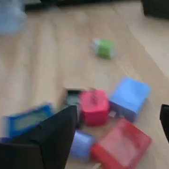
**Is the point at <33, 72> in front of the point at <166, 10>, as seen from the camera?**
yes

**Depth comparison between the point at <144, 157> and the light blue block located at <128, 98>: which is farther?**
light blue block located at <128, 98>

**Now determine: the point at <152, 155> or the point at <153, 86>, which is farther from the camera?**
point at <153, 86>

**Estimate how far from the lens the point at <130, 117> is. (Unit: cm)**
20.0

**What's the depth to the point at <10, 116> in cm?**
22.2

